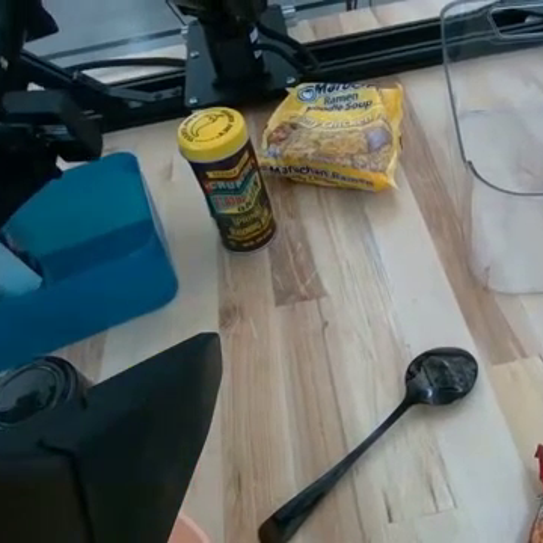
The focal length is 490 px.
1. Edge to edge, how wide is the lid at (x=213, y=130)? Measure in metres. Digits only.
0.047
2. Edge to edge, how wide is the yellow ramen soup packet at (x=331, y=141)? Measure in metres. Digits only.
0.127
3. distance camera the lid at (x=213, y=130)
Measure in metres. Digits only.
0.338
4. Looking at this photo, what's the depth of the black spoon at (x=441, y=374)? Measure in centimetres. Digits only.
31.4
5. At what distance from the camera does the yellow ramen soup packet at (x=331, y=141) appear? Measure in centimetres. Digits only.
42.4
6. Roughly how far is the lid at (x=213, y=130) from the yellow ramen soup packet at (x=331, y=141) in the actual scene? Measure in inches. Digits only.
4.6
